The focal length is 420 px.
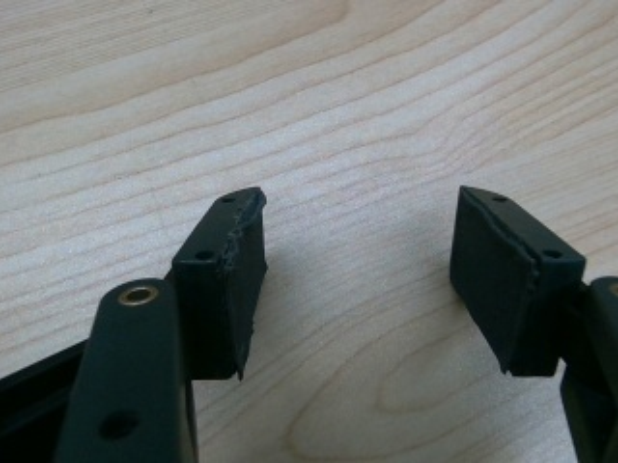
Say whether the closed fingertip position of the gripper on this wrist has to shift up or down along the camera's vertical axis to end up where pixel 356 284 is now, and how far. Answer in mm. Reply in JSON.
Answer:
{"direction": "down", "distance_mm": 18}

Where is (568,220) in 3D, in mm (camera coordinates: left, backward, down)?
(-71, -111, -3)

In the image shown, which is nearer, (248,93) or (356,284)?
(356,284)

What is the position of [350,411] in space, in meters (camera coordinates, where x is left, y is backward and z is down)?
(-0.009, -0.094, 0.041)

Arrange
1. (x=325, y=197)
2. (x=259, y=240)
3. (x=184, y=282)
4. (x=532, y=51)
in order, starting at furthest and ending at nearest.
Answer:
(x=532, y=51) > (x=325, y=197) > (x=259, y=240) > (x=184, y=282)

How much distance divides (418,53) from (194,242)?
0.105 metres

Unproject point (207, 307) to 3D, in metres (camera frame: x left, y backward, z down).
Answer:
(0.017, -0.072, 0.013)

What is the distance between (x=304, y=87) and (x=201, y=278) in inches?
3.36

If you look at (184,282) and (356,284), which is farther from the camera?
(356,284)

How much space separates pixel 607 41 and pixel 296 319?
0.467 feet

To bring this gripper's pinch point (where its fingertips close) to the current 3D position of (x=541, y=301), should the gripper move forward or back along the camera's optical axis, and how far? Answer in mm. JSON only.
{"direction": "back", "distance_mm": 41}

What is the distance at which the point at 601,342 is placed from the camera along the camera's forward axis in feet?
0.186

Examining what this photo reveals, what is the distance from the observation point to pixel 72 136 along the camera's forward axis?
0.129 metres

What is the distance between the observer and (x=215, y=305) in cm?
7.1

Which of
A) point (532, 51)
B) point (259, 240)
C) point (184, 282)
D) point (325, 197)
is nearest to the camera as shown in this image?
point (184, 282)

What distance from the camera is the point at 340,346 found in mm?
100

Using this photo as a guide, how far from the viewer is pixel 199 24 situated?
148 mm

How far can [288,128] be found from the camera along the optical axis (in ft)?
0.418

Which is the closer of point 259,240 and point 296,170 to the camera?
point 259,240

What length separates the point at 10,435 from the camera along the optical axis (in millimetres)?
61

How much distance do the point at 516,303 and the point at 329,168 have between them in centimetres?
6.6

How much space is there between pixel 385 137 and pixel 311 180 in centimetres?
2.6

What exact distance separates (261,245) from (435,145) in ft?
0.206

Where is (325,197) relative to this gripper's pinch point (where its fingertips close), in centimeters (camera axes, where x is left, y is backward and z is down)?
(0.6, -1.0, -0.5)

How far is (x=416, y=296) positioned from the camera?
0.341 ft

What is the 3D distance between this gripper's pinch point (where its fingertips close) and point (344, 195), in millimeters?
11

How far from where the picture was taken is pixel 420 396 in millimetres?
94
